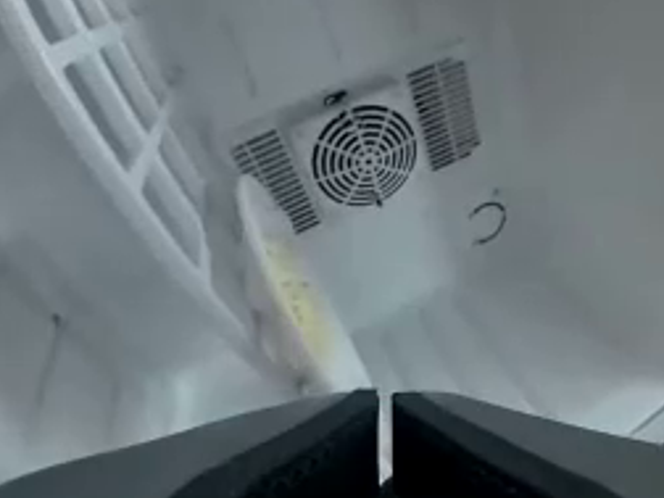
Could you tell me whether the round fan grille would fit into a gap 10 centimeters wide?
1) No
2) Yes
2
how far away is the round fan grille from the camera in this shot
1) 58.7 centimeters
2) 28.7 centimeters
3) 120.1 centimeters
2
